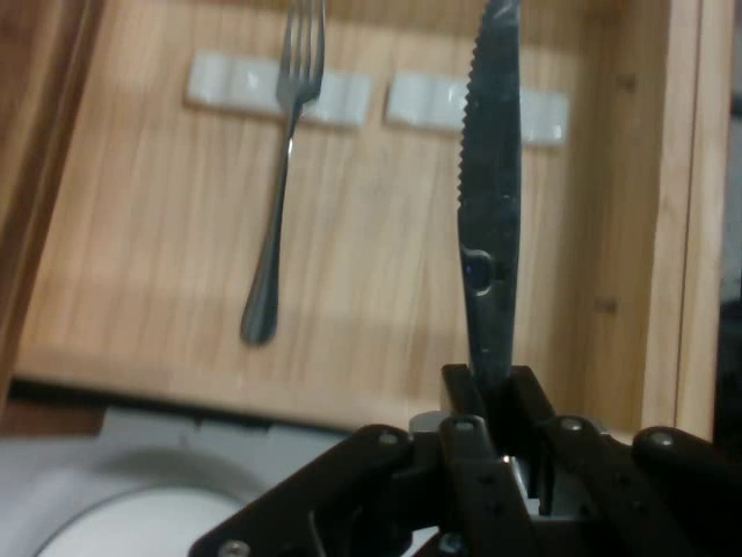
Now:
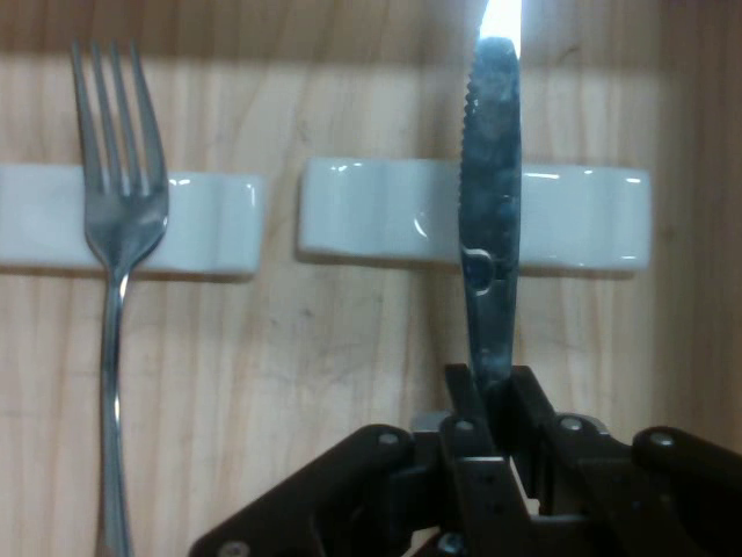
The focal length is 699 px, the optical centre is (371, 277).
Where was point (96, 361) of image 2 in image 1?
[269, 165]
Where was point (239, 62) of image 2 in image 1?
[362, 23]
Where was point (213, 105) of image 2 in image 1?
[346, 43]
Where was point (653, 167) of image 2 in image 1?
[572, 99]
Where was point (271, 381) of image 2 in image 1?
[362, 185]
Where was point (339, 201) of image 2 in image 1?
[409, 94]
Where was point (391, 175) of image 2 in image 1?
[437, 84]
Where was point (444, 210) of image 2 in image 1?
[463, 104]
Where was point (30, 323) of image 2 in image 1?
[236, 142]
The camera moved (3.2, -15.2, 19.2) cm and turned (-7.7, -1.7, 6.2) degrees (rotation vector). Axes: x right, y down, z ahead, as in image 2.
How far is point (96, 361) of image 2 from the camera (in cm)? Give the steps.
Match in image 1: (269, 165)
Lens distortion: small
With the camera's turn undone = (269, 165) rotated by (7.7, 1.7, -6.2) degrees = (270, 78)
Shift in y = 78 - 361 = -283 px
Pixels from centre = 78 - 277 = -199 px
Depth = (focal length * move down - pixels from centre * move ahead) / shift = (699 * (-15.2) - (-199) * 19.2) / (-283) = (-10624.8 - (-3820.8)) / (-283) = -6804 / (-283) = 24.0 cm
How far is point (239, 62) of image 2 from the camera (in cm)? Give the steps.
Match in image 1: (362, 23)
Lens distortion: small
With the camera's turn undone = (362, 23) rotated by (7.7, 1.7, -6.2) degrees = (348, -88)
Shift in y = -88 - 62 = -150 px
Pixels from centre = -88 - 277 = -365 px
Depth = (focal length * move down - pixels from centre * move ahead) / shift = (699 * (-15.2) - (-365) * 19.2) / (-150) = (-10624.8 - (-7008)) / (-150) = -3616.8 / (-150) = 24.1 cm
